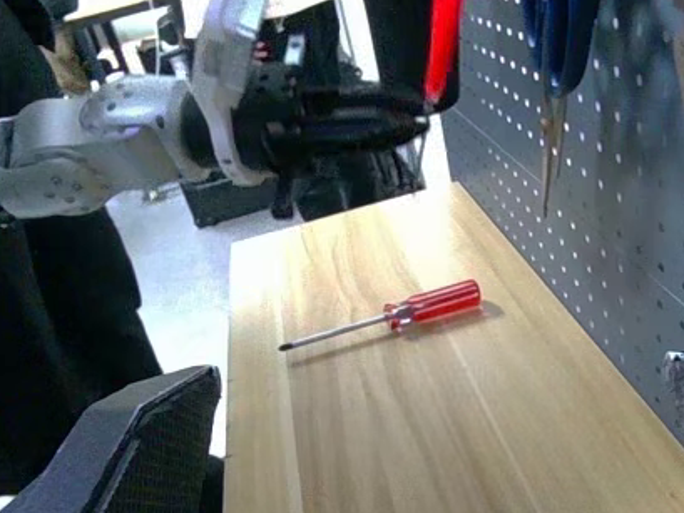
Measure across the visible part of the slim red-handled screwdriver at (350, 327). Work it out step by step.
Physical size ≈ 18.1 cm
Opposite edges: (279, 347), (479, 292)
Size in pixels = √((479 − 279)² + (347 − 292)²) = 207 px
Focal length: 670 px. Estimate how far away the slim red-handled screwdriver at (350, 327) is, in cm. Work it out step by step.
Distance = focal length × physical size ÷ size in pixels = 670 × 18.1 ÷ 207 = 58.6 cm
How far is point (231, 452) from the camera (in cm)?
49.8
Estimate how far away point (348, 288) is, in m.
0.653
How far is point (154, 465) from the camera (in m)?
0.076
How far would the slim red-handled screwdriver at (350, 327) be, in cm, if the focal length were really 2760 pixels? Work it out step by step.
Distance = focal length × physical size ÷ size in pixels = 2760 × 18.1 ÷ 207 = 241.3 cm
